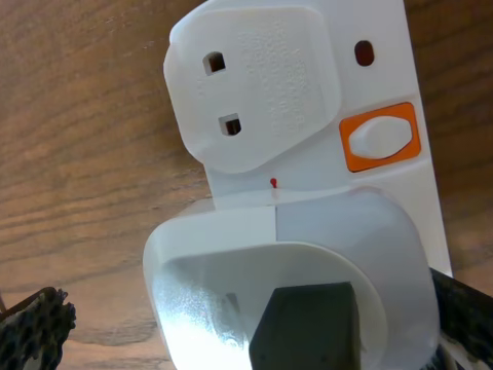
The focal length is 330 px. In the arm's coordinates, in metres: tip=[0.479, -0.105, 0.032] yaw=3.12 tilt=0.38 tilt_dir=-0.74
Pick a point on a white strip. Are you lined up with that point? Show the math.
White strip: pixel (386, 77)
Spot straight below the gripper: (218, 306)
Error right in the image ≈ 0.041 m
Error up in the image ≈ 0.064 m
Image right, in the arm's axes = (cos(yaw), sin(yaw)) = (cos(3.12), sin(3.12)) = (-1.000, 0.022)
Image up, in the arm's axes = (-sin(yaw), cos(yaw)) = (-0.022, -1.000)
Move = error right · image right + error up · image up = 0.041 · (-1.000, 0.022) + 0.064 · (-0.022, -1.000) = (-0.042, -0.063) m
New position = tip + move = (0.479, -0.105) + (-0.042, -0.063) = (0.437, -0.168) m
Length of the move = √((-0.042)² + (-0.063)²) = 0.076 m
Lined up (within 0.02 m)? 0.076 ≥ 0.02, so no
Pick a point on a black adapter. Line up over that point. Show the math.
Black adapter: pixel (304, 324)
Spot straight below the gripper: (218, 306)
Error right in the image ≈ 0.025 m
Error up in the image ≈ 0.018 m (as if seen from straight overhead; perspective puts the point's pixel below the landing spot)
Image right, in the arm's axes = (cos(yaw), sin(yaw)) = (cos(3.12), sin(3.12)) = (-1.000, 0.022)
Image up, in the arm's axes = (-sin(yaw), cos(yaw)) = (-0.022, -1.000)
Move = error right · image right + error up · image up = 0.025 · (-1.000, 0.022) + 0.018 · (-0.022, -1.000) = (-0.025, -0.017) m
New position = tip + move = (0.479, -0.105) + (-0.025, -0.017) = (0.454, -0.122) m
Length of the move = √((-0.025)² + (-0.017)²) = 0.030 m
Lined up already (within 0.02 m)? 0.030 ≥ 0.02, so no
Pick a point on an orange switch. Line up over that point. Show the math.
Orange switch: pixel (378, 139)
Spot straight below the gripper: (218, 306)
Error right in the image ≈ 0.040 m
Error up in the image ≈ 0.047 m
Image right, in the arm's axes = (cos(yaw), sin(yaw)) = (cos(3.12), sin(3.12)) = (-1.000, 0.022)
Image up, in the arm's axes = (-sin(yaw), cos(yaw)) = (-0.022, -1.000)
Move = error right · image right + error up · image up = 0.040 · (-1.000, 0.022) + 0.047 · (-0.022, -1.000) = (-0.041, -0.046) m
New position = tip + move = (0.479, -0.105) + (-0.041, -0.046) = (0.438, -0.151) m
Length of the move = √((-0.041)² + (-0.046)²) = 0.062 m
Lined up already (within 0.02 m)? 0.062 ≥ 0.02, so no
